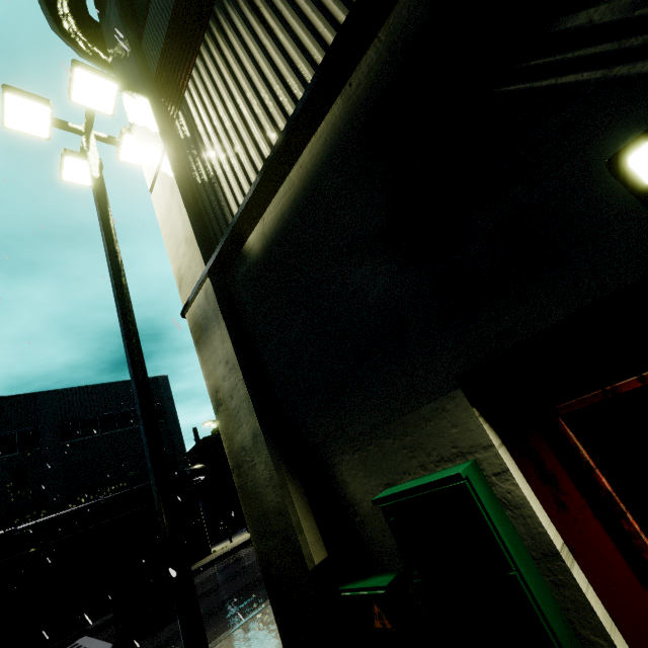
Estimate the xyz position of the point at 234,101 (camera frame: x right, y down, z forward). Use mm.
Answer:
(-1100, -2728, 3977)

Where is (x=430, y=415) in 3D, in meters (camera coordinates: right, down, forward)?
(0.75, 0.64, 2.27)

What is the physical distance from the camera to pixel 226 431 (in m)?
3.93

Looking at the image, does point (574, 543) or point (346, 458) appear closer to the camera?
point (574, 543)

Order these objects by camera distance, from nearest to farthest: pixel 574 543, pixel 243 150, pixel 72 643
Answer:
pixel 574 543 < pixel 243 150 < pixel 72 643

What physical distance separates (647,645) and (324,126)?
396 centimetres

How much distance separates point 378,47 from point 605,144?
5.97ft

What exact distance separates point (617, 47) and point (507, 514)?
251cm

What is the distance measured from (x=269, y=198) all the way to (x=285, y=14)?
1.79 m

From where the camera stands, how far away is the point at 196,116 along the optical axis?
471 cm

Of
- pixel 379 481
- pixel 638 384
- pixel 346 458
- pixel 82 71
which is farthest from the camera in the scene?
pixel 82 71

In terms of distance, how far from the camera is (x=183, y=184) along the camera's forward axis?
4773mm

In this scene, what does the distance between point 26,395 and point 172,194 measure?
27.2m

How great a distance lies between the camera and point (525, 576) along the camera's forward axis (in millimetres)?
1738

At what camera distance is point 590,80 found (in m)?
1.61

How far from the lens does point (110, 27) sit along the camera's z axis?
23.2ft

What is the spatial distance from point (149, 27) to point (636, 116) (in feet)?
25.9

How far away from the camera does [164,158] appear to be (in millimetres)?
5082

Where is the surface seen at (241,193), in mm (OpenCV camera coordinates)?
(-999, -1576, 3924)

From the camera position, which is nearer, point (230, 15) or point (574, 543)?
point (574, 543)

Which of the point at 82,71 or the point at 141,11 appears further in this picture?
the point at 141,11

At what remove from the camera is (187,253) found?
4.57 metres

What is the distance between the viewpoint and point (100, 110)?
625 centimetres
